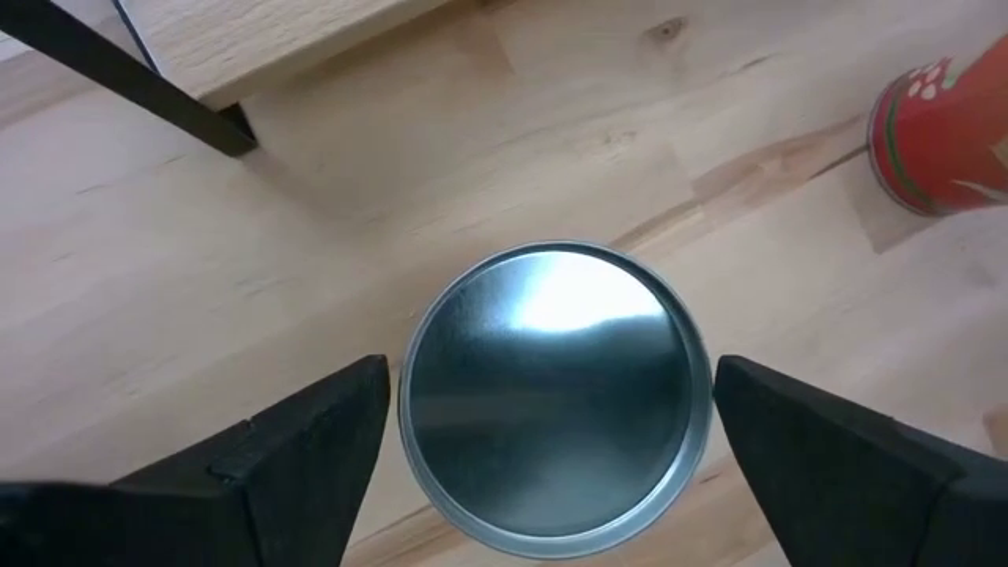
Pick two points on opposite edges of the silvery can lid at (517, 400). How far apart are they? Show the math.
Physical span ~ 6.7 cm
Edges: (399, 400), (712, 400)
Apparent span = 712 - 399 = 313 px
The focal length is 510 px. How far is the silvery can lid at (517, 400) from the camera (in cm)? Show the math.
Depth = focal length * physical span / apparent span = 510 * 6.7 / 313 = 10.9 cm
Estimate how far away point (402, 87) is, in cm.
20.1
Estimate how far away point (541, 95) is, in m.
0.21
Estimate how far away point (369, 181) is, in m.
0.20
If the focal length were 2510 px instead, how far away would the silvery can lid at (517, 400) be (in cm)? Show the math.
Depth = focal length * physical span / apparent span = 2510 * 6.7 / 313 = 53.7 cm
